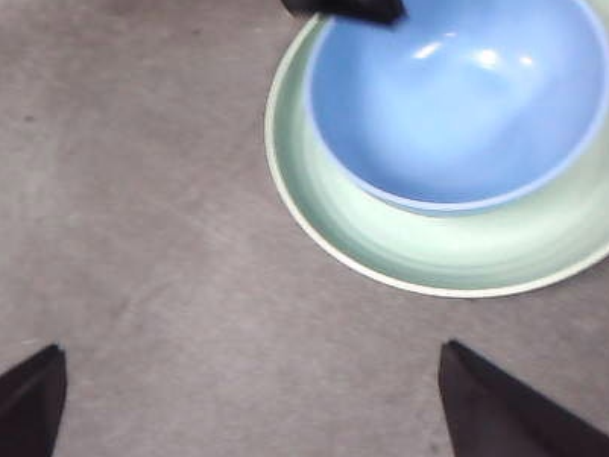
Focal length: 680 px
Prompt: In which horizontal direction in the image must the green plate at pixel (524, 245) be moved to line up with the gripper?
Response: left

Prompt: Which direction should the gripper move sideways to give the blue bowl at pixel (454, 108) a wide berth?
Response: left

Prompt: Which vertical direction in the frame gets the green plate at pixel (524, 245) over to the blue bowl at pixel (454, 108)?
Response: up

